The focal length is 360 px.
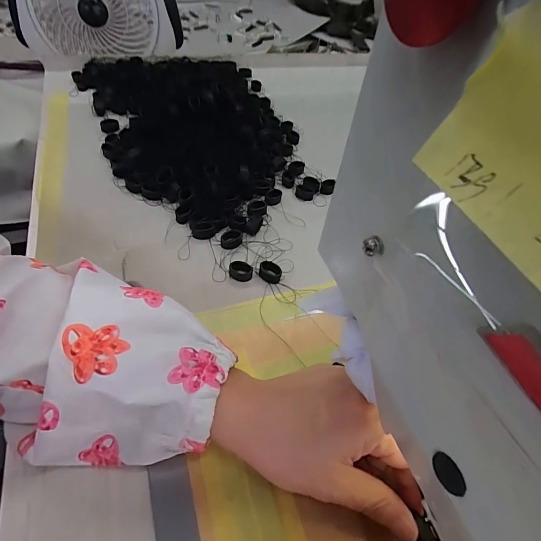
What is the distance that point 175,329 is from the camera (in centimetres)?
20.5

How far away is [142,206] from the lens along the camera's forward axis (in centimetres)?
35.8

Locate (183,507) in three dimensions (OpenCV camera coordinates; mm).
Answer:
(-54, 147, 222)

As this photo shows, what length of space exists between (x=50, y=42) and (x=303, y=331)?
59.1 cm

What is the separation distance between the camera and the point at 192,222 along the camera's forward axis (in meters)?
0.33

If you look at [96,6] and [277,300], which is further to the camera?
[96,6]

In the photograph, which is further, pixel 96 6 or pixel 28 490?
pixel 96 6

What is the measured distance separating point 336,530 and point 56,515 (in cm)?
15.4

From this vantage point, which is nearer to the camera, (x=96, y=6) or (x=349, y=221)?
(x=349, y=221)

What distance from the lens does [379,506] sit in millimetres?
185

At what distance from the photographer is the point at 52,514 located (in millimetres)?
195

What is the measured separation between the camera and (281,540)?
0.625 feet

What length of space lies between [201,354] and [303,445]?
0.07 meters

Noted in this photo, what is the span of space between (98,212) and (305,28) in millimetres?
916

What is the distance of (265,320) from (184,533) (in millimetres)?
144

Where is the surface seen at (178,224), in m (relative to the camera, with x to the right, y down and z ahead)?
(-0.088, -0.043, 0.341)

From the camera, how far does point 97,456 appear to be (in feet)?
0.65

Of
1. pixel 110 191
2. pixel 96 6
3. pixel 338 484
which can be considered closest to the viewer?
pixel 338 484

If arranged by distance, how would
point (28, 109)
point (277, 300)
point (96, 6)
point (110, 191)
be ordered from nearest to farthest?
point (277, 300) < point (110, 191) < point (96, 6) < point (28, 109)

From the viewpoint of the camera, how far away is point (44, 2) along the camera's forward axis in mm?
536

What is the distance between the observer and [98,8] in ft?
1.70

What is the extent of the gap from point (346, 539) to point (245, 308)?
6.33 inches

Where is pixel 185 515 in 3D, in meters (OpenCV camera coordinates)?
(-0.052, 0.150, 0.219)
